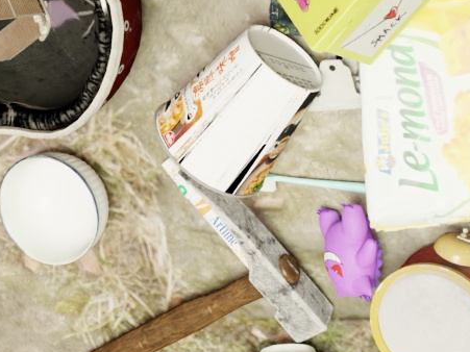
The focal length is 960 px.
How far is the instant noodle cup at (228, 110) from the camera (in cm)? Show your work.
Opposite edges: (182, 170), (303, 48)
Real span ≈ 15.8 cm
Span in pixels = √((303 - 182)² + (170 - 48)²) = 172 px
Distance from the camera = focal length × real span / span in pixels = 960 × 15.8 / 172 = 88.2 cm
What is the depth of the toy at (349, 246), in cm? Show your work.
Opposite edges: (351, 203), (366, 300)
Real span ≈ 9.3 cm
Span in pixels = √((366 - 351)² + (300 - 203)²) = 98 px
Distance from the camera = focal length × real span / span in pixels = 960 × 9.3 / 98 = 91.1 cm
